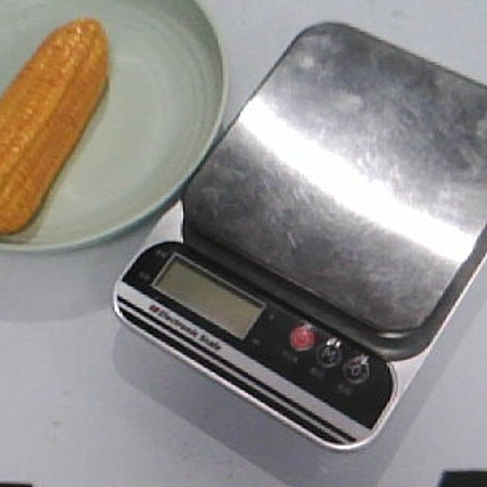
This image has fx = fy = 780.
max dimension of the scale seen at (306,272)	7.8 inches
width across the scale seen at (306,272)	5.5 inches
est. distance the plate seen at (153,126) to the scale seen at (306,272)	5.5 inches
